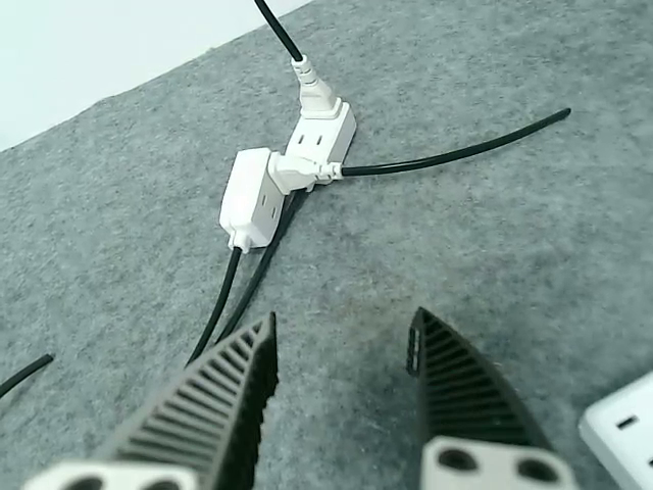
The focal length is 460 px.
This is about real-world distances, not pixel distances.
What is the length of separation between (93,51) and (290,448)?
1.214 ft

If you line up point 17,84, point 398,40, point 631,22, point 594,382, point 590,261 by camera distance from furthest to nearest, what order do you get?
point 17,84, point 398,40, point 631,22, point 590,261, point 594,382

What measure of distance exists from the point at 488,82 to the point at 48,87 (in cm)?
36.2

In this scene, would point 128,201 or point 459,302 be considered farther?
point 128,201

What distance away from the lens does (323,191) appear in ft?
0.87

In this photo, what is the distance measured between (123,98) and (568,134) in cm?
36.0

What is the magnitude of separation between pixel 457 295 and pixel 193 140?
0.753 ft

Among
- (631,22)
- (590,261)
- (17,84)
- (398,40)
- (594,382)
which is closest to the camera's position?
(594,382)

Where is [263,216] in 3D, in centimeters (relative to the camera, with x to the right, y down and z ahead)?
(-3.2, -1.6, 24.0)

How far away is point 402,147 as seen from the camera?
10.53 inches

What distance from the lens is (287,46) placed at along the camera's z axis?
9.02 inches

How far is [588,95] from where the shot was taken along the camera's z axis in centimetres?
24.8

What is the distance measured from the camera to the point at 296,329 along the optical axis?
21.9 cm

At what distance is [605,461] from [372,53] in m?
0.28

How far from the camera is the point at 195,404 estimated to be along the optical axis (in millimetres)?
90

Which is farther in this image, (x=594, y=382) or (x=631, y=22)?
(x=631, y=22)

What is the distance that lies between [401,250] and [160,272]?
14.1 centimetres

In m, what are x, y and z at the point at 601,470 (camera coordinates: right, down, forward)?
(0.092, 0.074, 0.152)

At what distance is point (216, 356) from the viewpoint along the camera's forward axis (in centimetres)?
10.4

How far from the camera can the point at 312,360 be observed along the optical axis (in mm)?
206

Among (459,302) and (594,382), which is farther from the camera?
(459,302)

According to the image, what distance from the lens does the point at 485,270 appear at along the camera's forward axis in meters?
0.21

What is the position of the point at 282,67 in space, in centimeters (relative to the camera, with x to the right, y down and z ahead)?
(-3.3, -14.0, 36.1)
